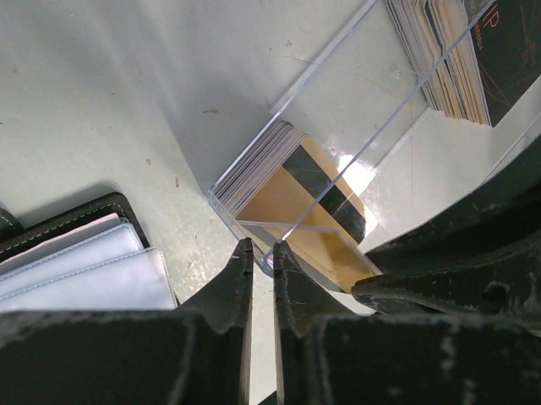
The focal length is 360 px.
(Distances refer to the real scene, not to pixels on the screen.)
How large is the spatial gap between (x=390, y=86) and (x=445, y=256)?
0.124 meters

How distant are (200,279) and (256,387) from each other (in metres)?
0.136

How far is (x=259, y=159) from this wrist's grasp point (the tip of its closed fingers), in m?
0.048

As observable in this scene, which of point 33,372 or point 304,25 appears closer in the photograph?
point 33,372

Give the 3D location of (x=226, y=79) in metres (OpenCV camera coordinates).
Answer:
(-0.020, -0.056, 0.164)

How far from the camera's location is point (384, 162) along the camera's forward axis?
0.246 m

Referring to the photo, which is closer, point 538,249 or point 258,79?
point 538,249

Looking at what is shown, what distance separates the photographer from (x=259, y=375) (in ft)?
0.938

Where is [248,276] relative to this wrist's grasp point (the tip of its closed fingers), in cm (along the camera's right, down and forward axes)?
(-0.4, 0.2, -4.5)

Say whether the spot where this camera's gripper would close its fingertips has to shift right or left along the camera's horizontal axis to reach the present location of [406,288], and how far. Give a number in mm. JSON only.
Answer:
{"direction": "right", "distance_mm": 47}

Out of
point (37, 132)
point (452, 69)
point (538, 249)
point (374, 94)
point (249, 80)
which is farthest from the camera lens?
point (374, 94)

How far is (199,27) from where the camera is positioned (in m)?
0.148

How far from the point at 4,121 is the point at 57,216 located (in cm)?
4.2

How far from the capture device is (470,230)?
11.4cm

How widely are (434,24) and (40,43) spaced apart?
0.549 feet

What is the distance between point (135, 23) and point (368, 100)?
0.133 m

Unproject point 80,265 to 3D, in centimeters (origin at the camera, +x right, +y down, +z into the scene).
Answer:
(-8.4, 2.8, 15.9)

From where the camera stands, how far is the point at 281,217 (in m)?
0.167

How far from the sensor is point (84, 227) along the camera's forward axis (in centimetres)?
15.4

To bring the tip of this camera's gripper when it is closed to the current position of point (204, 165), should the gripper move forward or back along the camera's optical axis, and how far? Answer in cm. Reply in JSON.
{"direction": "forward", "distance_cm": 2.9}

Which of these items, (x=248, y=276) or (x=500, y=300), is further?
(x=248, y=276)

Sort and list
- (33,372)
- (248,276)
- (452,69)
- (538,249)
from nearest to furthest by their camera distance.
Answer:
(33,372) < (538,249) < (248,276) < (452,69)

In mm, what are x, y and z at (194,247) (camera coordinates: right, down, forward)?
(-41, 25, 197)

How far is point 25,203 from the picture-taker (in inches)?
5.69

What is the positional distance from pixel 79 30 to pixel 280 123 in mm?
93

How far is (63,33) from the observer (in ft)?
0.415

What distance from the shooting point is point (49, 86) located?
13.1cm
